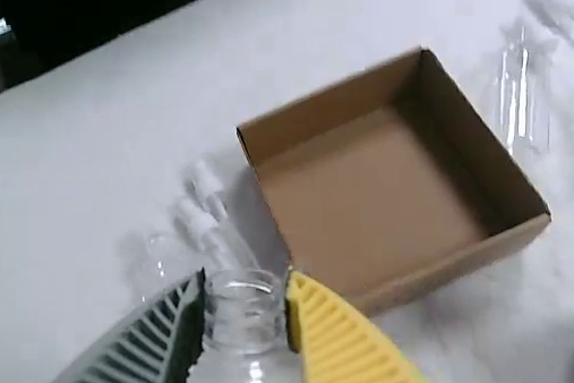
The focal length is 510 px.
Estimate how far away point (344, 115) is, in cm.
39.5
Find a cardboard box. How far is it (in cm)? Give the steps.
Pixel: (395, 195)
Opposite edges: (281, 232), (494, 136)
Size in the image = sqrt((494 - 281)^2 + (232 - 136)^2) = 234 px
Physical size ≈ 15.8 cm
Depth = focal length * physical size / size in the image = 510 * 15.8 / 234 = 34.4 cm
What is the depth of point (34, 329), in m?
0.38
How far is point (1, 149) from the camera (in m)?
0.44
